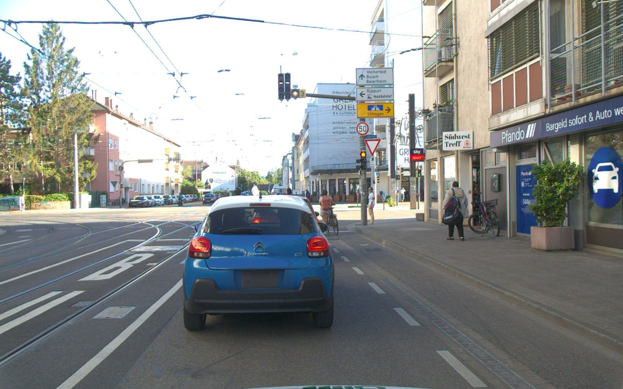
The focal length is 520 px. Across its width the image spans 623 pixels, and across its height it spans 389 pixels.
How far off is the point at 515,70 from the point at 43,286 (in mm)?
11505

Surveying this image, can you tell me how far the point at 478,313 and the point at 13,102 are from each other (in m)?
62.8

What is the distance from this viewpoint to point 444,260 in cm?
1080

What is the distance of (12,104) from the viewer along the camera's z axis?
2328 inches

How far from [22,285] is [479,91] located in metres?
13.9

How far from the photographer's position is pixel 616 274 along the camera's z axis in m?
8.20

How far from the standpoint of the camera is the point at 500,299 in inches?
296

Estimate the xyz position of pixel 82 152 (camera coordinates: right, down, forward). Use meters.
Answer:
(-29.86, -4.68, 66.96)

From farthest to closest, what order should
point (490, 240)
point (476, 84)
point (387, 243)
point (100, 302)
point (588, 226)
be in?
point (476, 84), point (387, 243), point (490, 240), point (588, 226), point (100, 302)

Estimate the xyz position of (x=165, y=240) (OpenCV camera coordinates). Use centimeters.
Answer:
(-487, 151, 1691)

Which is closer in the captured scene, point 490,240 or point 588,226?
point 588,226

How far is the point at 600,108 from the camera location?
394 inches

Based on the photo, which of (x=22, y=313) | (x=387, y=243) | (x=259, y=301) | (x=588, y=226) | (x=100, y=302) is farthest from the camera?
(x=387, y=243)

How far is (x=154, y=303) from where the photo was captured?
7.30m

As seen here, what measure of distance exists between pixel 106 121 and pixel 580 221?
66704 mm

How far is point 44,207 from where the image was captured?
56955 mm

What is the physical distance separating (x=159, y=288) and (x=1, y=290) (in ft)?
8.33

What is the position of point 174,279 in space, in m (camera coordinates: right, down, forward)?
(-2.56, 1.51, 9.44)

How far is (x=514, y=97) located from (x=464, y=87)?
5.30m

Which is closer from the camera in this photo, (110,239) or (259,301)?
(259,301)

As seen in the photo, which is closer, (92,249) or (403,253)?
(403,253)

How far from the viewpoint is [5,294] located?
8252mm

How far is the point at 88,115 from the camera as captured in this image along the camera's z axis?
195 feet
